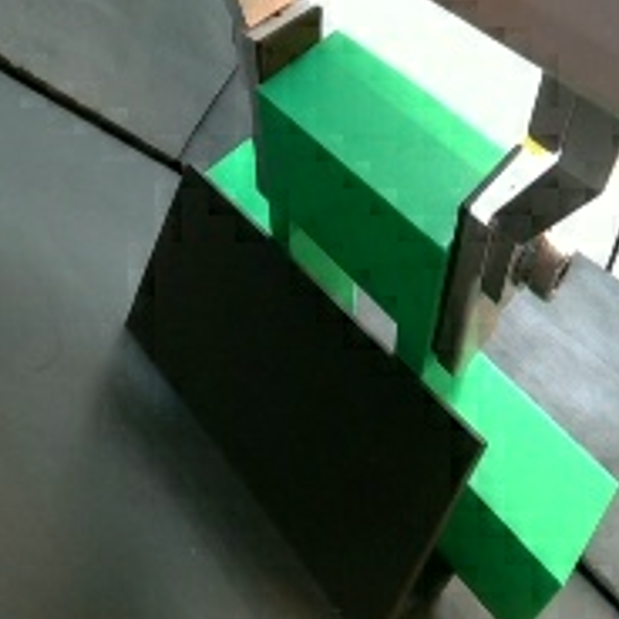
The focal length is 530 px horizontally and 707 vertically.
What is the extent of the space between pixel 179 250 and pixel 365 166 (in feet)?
0.26

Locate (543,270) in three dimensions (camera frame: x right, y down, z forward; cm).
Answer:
(4.7, -0.6, 10.5)

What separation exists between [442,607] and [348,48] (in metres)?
0.13

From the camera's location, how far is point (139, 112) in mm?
488

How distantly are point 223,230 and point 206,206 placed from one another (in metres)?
0.01

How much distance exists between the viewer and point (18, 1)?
398 mm

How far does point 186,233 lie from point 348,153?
0.07 m

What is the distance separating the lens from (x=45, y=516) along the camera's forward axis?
3.98 inches

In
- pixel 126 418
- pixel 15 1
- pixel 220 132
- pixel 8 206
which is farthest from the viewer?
pixel 220 132

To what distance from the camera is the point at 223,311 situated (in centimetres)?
16.6

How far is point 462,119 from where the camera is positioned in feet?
0.43

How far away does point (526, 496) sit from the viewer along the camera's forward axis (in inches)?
5.56

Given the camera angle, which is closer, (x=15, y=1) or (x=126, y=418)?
(x=126, y=418)

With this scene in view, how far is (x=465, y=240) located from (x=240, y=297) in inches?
3.06

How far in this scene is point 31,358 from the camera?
5.46 inches

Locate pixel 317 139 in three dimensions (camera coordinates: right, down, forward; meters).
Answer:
(0.002, -0.031, 0.129)

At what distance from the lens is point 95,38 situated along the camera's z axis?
1.486 ft

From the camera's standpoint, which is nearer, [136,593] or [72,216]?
[136,593]

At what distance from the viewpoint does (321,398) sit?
144 millimetres

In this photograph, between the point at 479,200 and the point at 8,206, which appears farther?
the point at 8,206

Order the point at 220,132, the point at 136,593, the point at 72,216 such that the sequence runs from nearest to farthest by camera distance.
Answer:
the point at 136,593, the point at 72,216, the point at 220,132

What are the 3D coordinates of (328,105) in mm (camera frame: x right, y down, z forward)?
(5, -38, 135)

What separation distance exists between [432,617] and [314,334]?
0.08 meters
